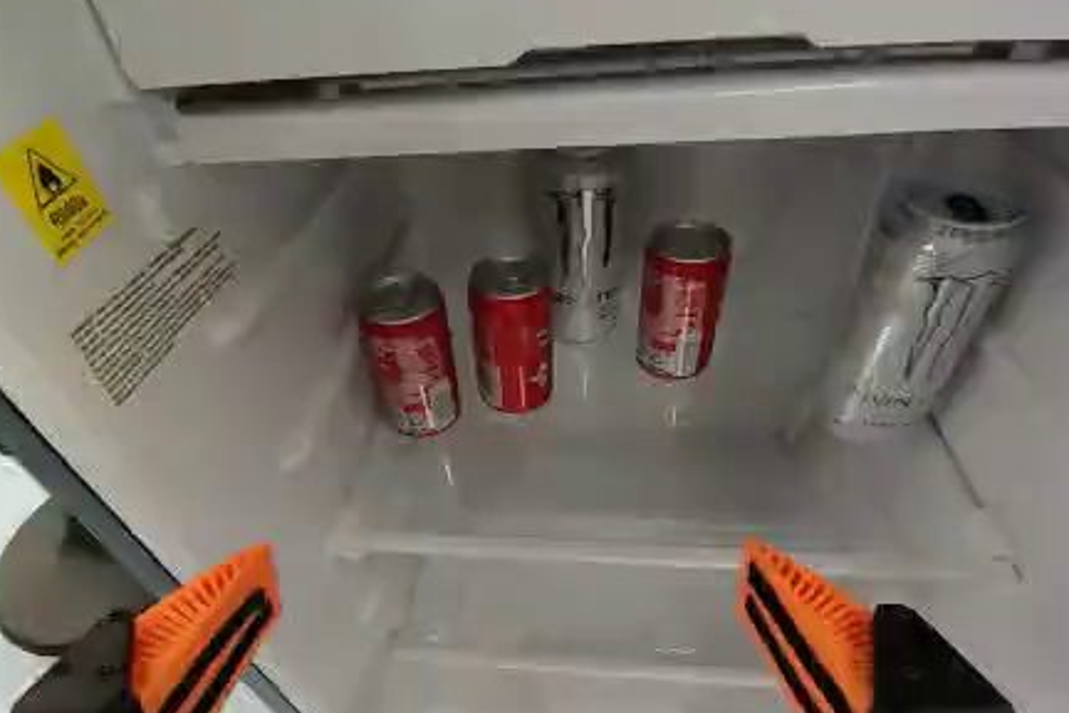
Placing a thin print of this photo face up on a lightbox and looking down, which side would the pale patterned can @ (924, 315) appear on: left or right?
Right.
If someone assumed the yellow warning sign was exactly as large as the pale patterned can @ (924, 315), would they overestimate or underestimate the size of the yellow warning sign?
Overestimate.
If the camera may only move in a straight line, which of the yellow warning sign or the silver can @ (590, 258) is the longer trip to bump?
The silver can.
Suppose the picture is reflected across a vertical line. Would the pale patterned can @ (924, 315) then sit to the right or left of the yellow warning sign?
Left.
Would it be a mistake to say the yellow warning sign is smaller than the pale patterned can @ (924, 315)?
No.
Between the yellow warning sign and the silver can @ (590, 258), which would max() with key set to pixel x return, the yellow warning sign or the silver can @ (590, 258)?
The silver can.
